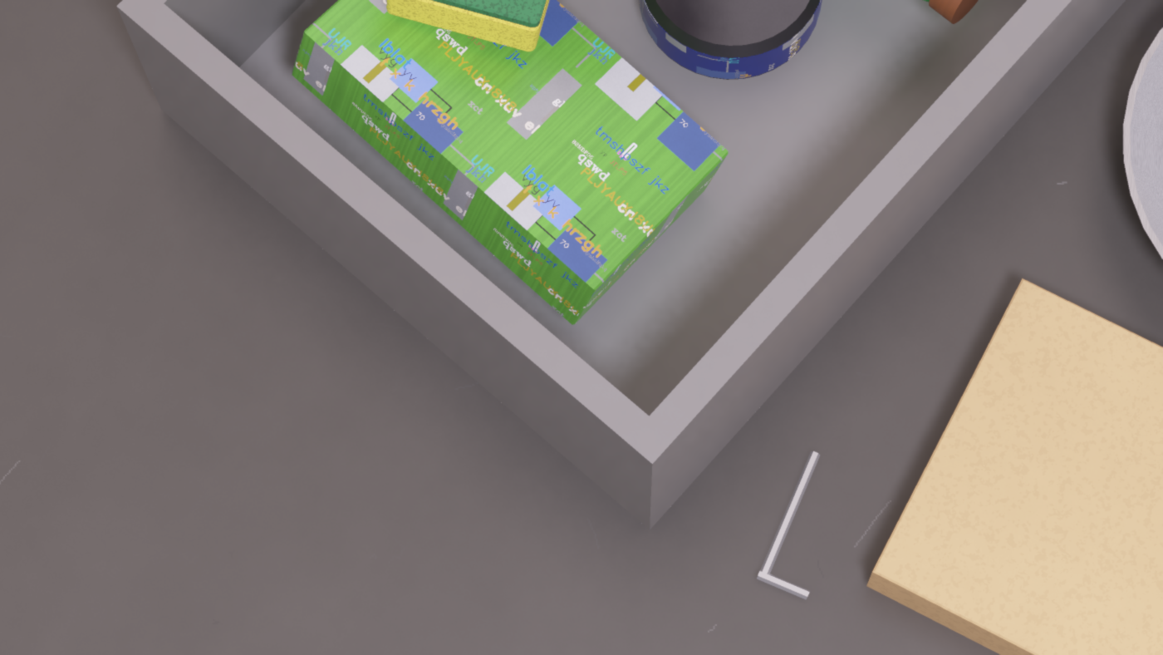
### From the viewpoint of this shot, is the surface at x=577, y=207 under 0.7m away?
No

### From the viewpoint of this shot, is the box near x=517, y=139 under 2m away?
Yes

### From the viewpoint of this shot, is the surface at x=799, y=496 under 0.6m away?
No

